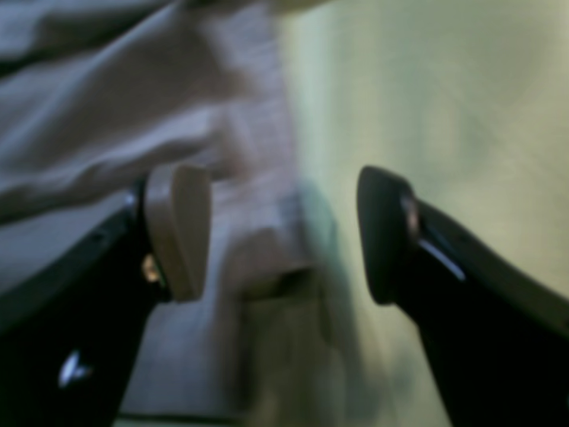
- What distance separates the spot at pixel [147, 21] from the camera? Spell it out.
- Eighteen centimetres.
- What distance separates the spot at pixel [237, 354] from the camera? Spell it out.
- Fourteen centimetres.
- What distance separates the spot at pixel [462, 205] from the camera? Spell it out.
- Thirteen centimetres.
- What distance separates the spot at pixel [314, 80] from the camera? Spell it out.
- Sixteen centimetres.
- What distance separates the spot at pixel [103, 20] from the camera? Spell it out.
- Eighteen centimetres.
